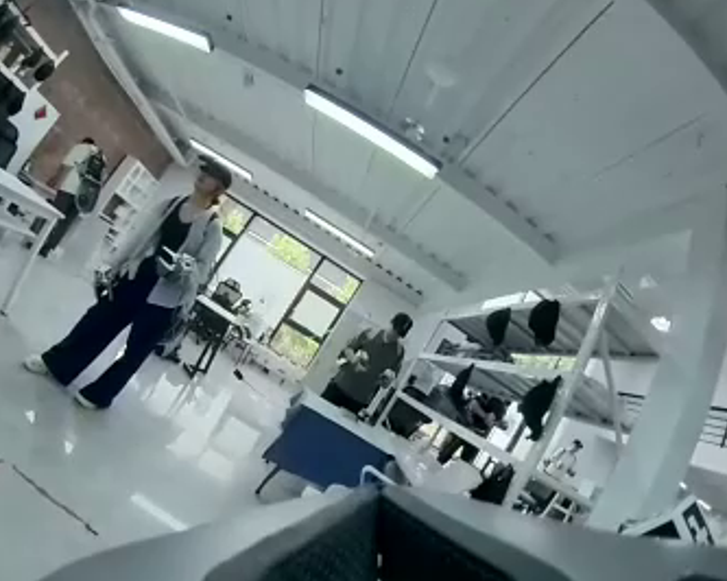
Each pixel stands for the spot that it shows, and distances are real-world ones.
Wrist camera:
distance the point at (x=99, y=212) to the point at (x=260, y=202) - 2.58 m
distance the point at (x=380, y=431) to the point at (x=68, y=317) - 2.85 m
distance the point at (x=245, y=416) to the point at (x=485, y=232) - 3.07 m
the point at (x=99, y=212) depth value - 4.28 m
